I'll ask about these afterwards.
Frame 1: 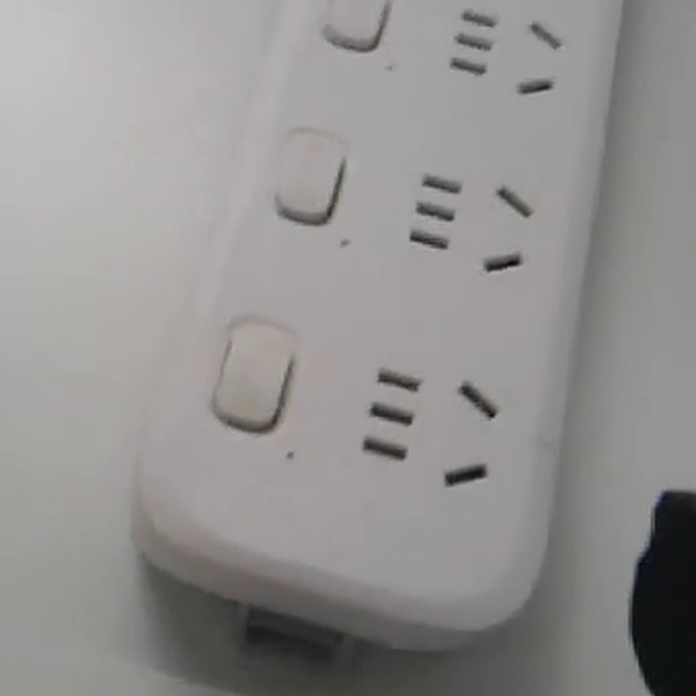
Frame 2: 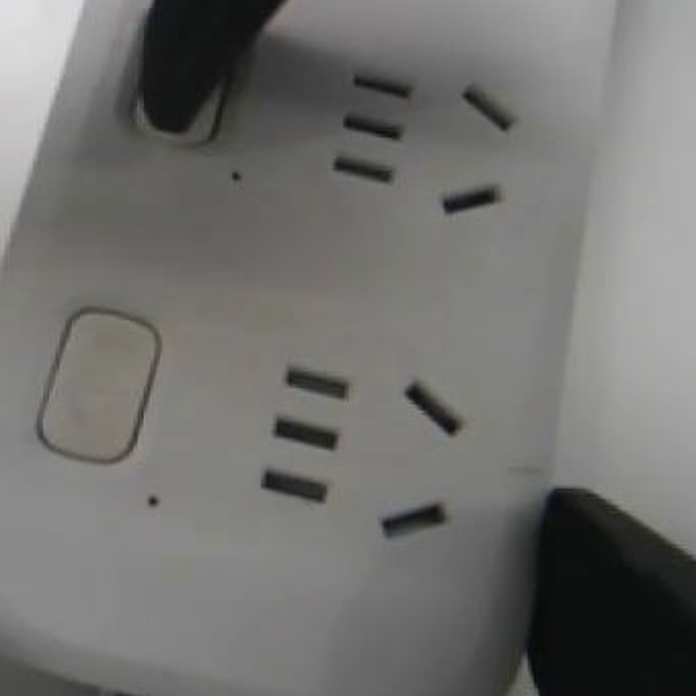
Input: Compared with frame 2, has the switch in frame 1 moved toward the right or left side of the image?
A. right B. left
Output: A
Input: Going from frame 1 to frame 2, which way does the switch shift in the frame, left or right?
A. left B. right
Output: A
